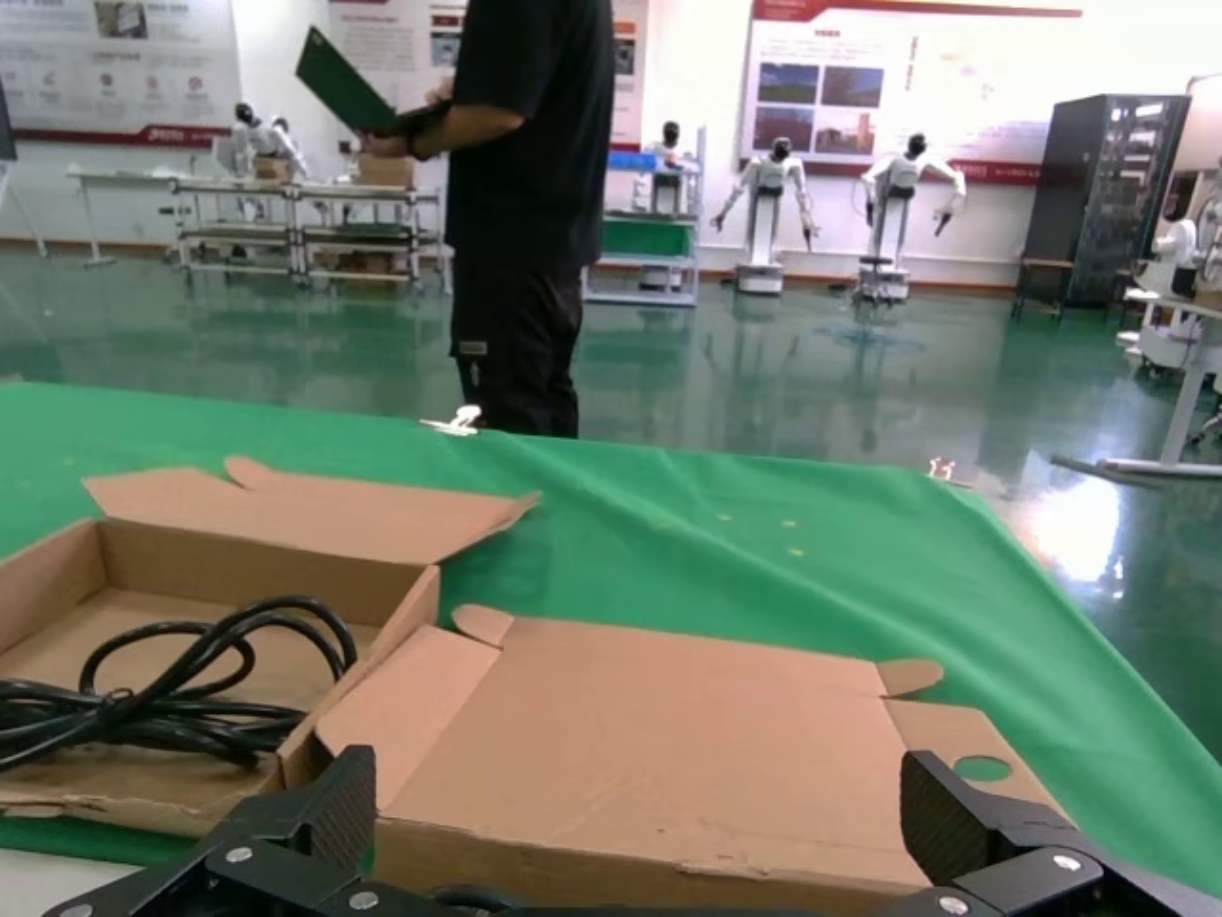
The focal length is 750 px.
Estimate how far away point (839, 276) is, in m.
6.175
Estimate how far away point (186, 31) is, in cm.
568.9
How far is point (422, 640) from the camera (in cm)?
43.8
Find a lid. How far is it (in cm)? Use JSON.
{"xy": [337, 516], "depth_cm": 59.6}
